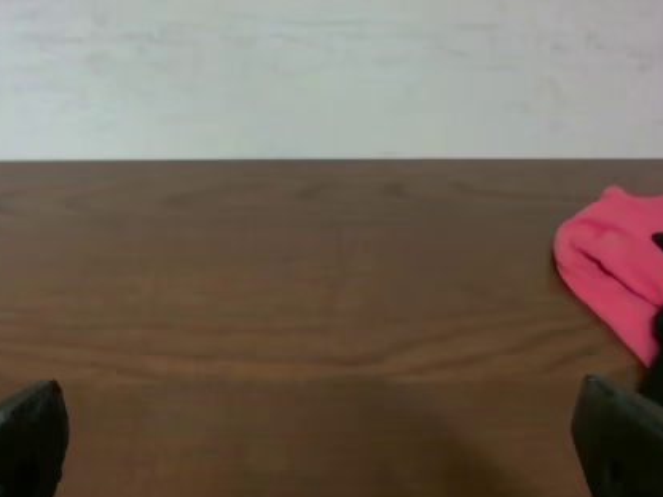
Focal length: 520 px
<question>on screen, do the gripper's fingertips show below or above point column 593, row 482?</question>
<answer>above</answer>
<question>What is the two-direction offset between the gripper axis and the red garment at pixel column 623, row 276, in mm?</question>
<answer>right 239; down 127</answer>
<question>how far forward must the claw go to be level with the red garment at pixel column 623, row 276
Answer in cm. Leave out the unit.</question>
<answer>28.1</answer>
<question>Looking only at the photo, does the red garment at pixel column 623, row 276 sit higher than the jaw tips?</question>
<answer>yes</answer>
